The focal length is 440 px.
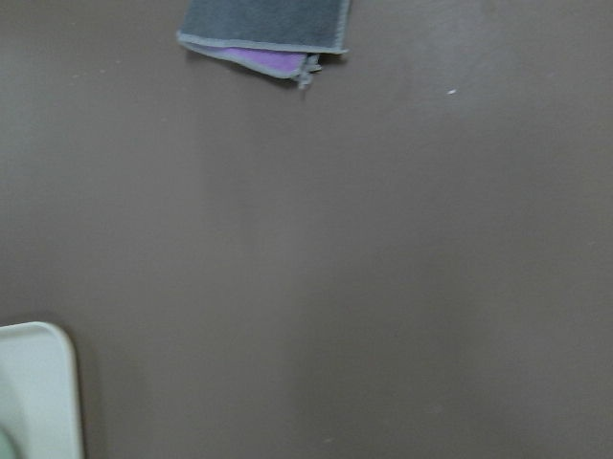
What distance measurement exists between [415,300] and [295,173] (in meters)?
0.13

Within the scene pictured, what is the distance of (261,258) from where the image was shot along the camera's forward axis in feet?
1.10

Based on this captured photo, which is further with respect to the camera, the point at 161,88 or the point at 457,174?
the point at 161,88

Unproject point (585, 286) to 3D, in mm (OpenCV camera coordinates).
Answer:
(176, 37, 279)

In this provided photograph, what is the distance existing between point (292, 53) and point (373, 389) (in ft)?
0.83

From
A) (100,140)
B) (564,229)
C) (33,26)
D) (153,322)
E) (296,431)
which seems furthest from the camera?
(33,26)

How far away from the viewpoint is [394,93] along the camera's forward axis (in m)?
0.32

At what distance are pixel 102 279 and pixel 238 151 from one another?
0.16 m

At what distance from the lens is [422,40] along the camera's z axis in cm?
31.5

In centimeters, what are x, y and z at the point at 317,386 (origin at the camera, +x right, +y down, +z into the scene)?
(0.7, 11.4, 31.8)

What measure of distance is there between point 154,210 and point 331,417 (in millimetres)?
211

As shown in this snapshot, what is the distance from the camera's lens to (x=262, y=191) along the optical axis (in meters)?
0.34

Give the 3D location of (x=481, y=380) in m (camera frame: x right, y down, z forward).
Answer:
(0.114, 0.100, 0.291)

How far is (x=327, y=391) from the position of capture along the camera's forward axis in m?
0.32

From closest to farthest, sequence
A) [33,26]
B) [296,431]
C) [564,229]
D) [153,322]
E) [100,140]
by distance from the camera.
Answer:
[564,229] → [296,431] → [153,322] → [100,140] → [33,26]

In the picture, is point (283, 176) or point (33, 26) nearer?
point (283, 176)

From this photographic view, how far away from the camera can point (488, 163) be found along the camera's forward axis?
11.76 inches

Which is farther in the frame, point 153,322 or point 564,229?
point 153,322

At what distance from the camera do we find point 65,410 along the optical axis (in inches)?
14.44

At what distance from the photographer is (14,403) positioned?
38.0 cm

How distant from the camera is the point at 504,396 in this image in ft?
0.94

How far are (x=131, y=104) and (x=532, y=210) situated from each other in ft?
1.05

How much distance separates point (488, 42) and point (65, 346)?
1.311 feet
